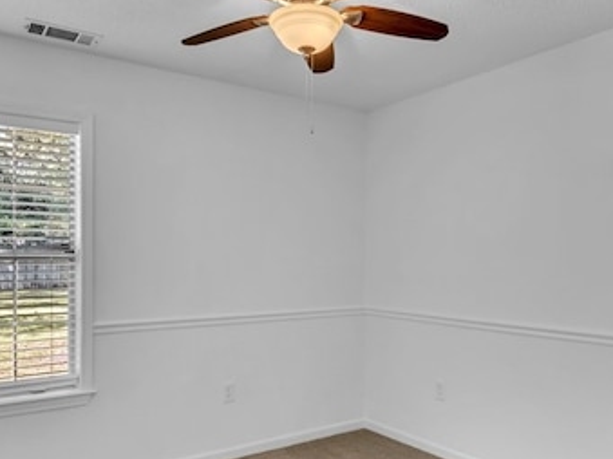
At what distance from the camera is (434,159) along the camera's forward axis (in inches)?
155

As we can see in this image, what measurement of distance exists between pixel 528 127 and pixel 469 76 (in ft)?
1.90

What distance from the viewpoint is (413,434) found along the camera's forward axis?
4.01m

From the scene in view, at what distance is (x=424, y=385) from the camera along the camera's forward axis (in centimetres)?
396

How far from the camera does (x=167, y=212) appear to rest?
3.62m

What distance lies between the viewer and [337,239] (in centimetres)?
441

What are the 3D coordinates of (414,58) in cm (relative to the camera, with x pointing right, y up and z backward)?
(64, 99, -333)

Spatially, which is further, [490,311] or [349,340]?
[349,340]

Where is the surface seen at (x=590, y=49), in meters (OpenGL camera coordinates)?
(1.51, 0.95, -2.99)

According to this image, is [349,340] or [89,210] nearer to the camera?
[89,210]

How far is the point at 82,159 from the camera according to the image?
333cm

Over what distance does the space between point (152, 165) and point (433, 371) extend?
2.29 metres

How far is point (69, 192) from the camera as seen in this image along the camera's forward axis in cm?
332

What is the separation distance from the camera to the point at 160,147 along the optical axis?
3.61m

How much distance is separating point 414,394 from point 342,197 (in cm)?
156

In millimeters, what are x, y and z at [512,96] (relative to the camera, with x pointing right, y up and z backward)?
(1242, 798, -3409)

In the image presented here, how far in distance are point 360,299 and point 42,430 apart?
2.38 m

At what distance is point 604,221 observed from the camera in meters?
2.92

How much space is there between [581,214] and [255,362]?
2.28m

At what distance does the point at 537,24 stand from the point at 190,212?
7.49 feet
